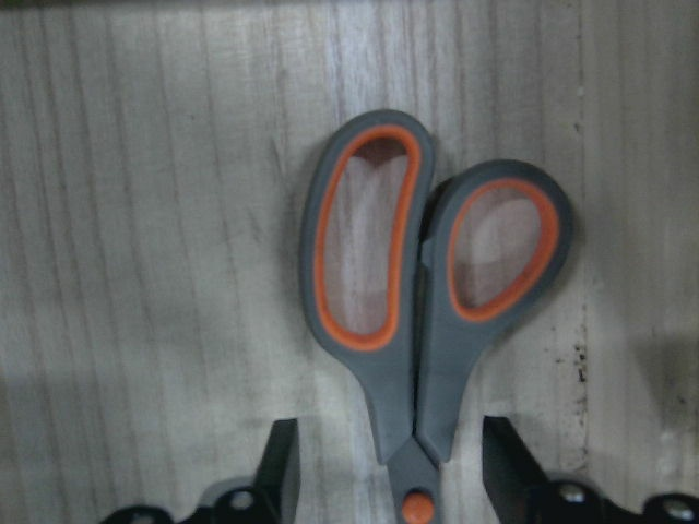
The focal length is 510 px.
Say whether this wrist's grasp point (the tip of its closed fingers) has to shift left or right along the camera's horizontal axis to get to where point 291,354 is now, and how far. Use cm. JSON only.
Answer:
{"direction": "left", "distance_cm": 3.1}

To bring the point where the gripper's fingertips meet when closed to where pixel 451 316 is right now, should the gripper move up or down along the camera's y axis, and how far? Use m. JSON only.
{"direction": "up", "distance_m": 0.042}

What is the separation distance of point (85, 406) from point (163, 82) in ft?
0.33

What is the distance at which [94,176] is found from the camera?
14.9 centimetres

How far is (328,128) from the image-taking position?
0.497ft

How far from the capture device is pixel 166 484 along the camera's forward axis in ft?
0.53

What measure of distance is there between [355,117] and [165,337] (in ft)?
0.29

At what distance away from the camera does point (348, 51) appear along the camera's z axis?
149mm

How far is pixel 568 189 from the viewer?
6.18 inches

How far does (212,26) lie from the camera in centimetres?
14.6

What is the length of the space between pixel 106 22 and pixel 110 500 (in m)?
0.14

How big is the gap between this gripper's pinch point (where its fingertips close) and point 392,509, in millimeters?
23

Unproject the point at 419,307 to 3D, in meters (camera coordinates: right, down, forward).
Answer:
(0.021, 0.014, 0.154)

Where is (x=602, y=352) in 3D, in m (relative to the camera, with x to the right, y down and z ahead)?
(0.076, 0.027, 0.154)

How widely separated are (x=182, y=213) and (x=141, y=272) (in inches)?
0.87

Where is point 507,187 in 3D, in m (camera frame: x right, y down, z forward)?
(0.046, -0.022, 0.150)

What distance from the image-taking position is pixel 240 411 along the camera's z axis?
160 mm

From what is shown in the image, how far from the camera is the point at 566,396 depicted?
0.16 metres

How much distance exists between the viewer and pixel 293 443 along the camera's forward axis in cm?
14.2

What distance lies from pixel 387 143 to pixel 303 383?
7.9cm

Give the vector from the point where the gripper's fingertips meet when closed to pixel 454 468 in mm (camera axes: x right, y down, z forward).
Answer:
(22, 9, 4)

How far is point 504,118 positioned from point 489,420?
9.1 cm
